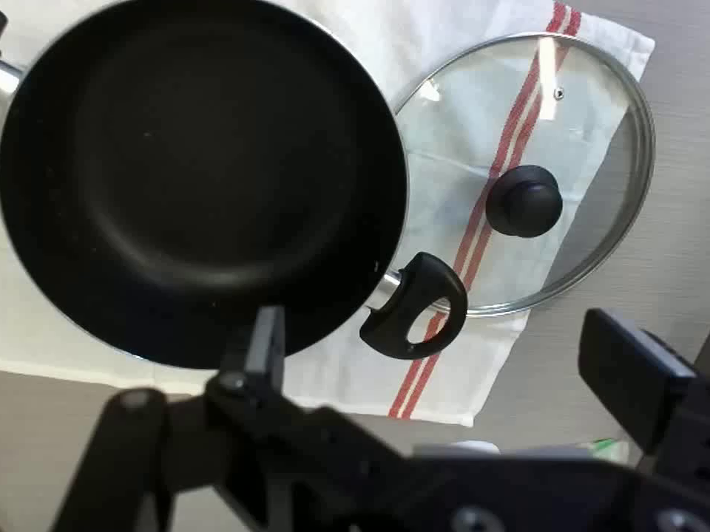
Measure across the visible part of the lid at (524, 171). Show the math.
True size ≈ 24.8 cm
Endpoints: (522, 309), (526, 34)
Size in the image = √((526 - 522)² + (309 - 34)²) = 275 px
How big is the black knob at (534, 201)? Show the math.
True size ≈ 5.8 cm
Endpoints: (486, 201), (562, 201)
Size in the image = 562 - 486 = 76 px
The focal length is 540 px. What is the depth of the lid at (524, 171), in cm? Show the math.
Depth = focal length · true size / size in the image = 540 · 24.8 / 275 = 48.7 cm
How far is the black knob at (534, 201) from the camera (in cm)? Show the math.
Depth = focal length · true size / size in the image = 540 · 5.8 / 76 = 41.2 cm
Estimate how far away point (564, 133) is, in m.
0.451
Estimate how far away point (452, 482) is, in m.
0.083
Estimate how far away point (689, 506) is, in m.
0.075
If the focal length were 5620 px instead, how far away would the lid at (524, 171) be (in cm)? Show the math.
Depth = focal length · true size / size in the image = 5620 · 24.8 / 275 = 506.8 cm
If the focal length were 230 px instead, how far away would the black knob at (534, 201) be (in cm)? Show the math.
Depth = focal length · true size / size in the image = 230 · 5.8 / 76 = 17.6 cm
